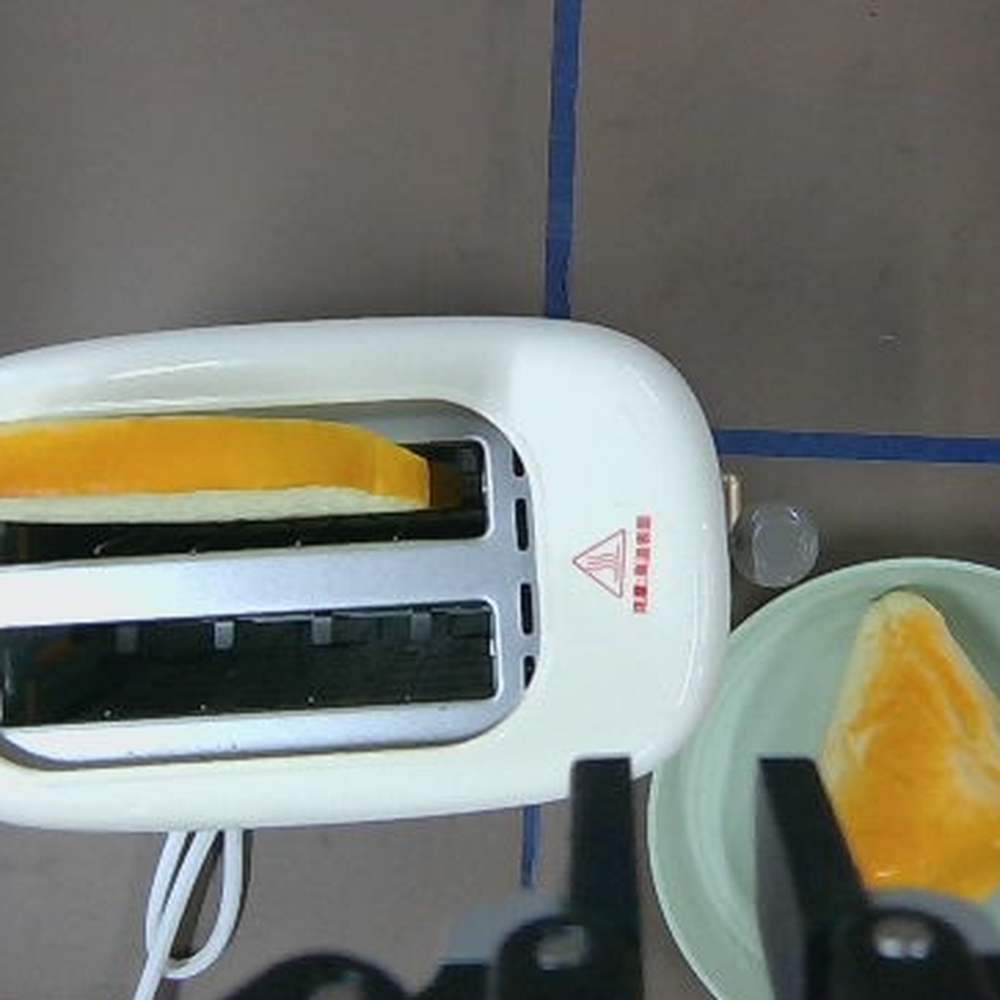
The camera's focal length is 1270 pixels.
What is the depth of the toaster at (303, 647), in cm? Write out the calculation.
Actual size ≈ 13.2 cm
Opposite edges: (286, 322), (313, 823)
Apparent size = sqrt((313 - 286)^2 + (823 - 322)^2) = 502 px
Depth = focal length * actual size / apparent size = 1270 * 13.2 / 502 = 33.4 cm
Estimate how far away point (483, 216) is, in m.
0.490
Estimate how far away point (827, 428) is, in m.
0.498
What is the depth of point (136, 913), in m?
0.503
